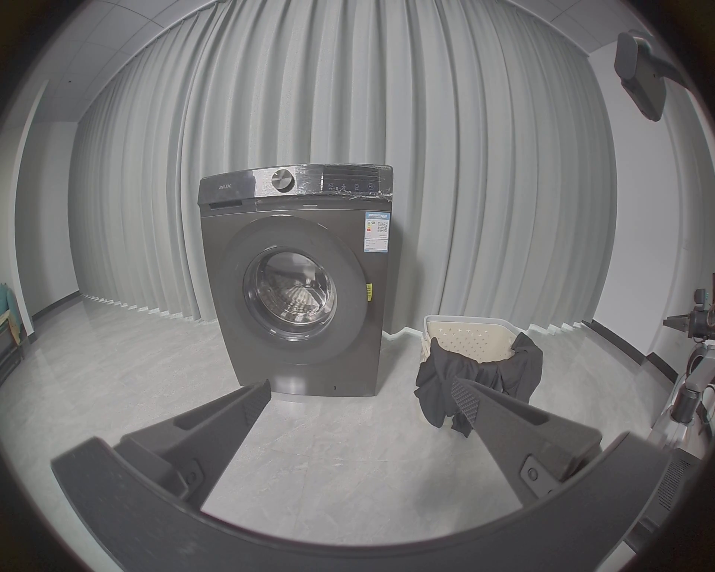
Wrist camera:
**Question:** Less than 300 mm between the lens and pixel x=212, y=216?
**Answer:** no

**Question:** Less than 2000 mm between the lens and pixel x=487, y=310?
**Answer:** yes

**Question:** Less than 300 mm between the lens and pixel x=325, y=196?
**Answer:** no

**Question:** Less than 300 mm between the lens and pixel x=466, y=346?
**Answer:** no

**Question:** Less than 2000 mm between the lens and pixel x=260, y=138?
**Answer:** yes

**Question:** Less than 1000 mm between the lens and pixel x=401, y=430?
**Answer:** yes

